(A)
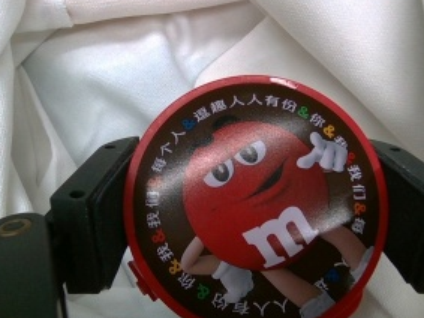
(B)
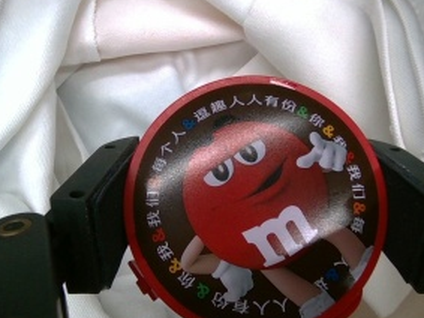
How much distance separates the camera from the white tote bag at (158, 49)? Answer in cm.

approx. 20.0cm

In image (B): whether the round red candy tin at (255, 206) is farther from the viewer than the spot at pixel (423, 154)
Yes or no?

no

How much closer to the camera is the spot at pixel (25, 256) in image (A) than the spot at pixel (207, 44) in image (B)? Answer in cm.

14.0cm

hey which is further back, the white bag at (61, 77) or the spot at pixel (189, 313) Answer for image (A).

the white bag at (61, 77)

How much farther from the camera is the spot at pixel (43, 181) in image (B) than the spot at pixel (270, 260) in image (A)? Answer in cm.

9.6cm

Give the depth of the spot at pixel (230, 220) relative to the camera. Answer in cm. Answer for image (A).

approx. 6.8cm

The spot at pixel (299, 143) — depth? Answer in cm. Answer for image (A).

approx. 7.0cm

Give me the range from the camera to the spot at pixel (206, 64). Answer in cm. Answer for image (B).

approx. 21.1cm

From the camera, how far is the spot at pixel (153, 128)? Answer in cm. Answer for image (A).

approx. 7.4cm

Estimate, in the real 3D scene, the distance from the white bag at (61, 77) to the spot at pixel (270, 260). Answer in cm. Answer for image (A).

approx. 15.5cm

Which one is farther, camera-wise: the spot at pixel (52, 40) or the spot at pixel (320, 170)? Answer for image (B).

the spot at pixel (52, 40)

